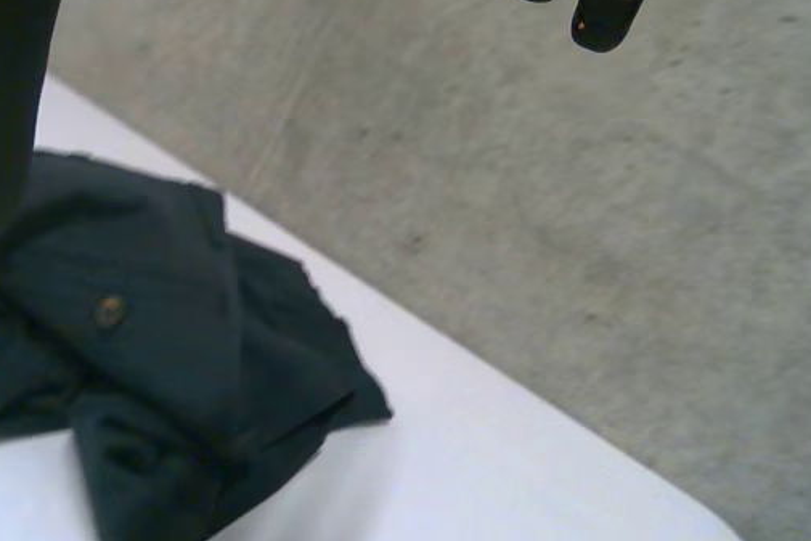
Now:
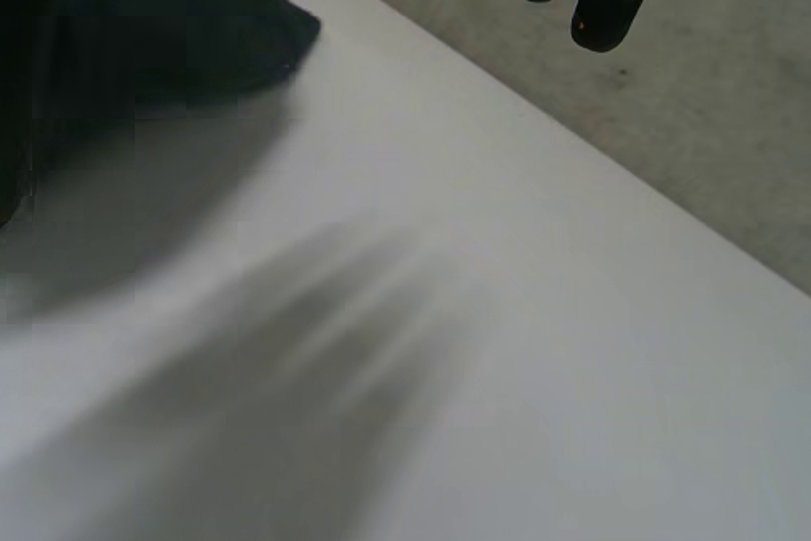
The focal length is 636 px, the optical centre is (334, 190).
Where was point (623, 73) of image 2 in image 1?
[418, 240]
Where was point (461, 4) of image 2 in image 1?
[276, 179]
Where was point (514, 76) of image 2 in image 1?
[327, 243]
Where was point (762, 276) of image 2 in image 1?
[547, 417]
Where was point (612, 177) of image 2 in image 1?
[415, 337]
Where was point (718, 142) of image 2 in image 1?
[500, 298]
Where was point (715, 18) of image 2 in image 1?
[484, 195]
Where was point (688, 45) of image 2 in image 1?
[466, 217]
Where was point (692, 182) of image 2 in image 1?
[485, 333]
